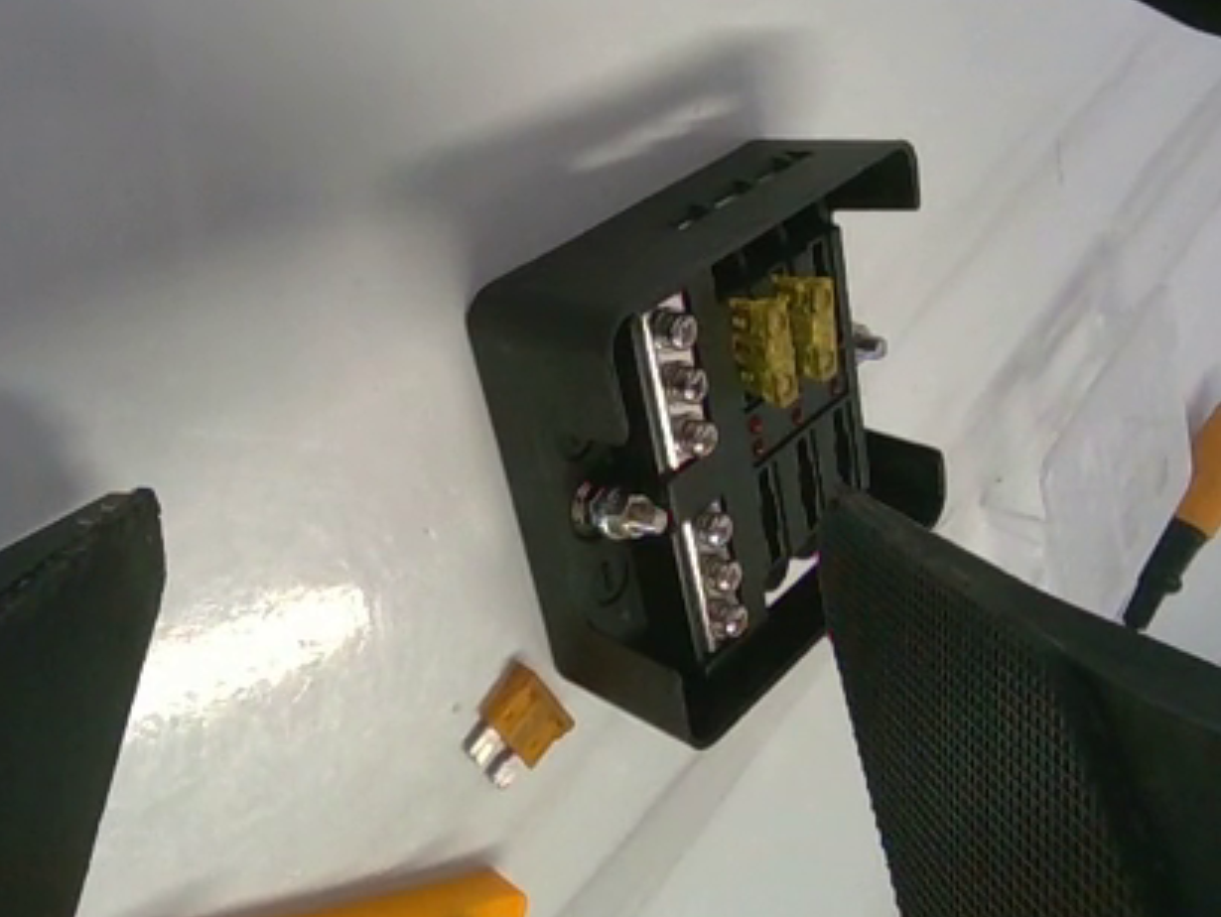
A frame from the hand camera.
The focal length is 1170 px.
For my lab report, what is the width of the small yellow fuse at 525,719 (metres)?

0.018

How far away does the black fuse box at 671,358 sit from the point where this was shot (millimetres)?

195

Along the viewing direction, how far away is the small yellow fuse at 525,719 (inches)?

8.5

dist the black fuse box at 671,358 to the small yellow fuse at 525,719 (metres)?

0.074

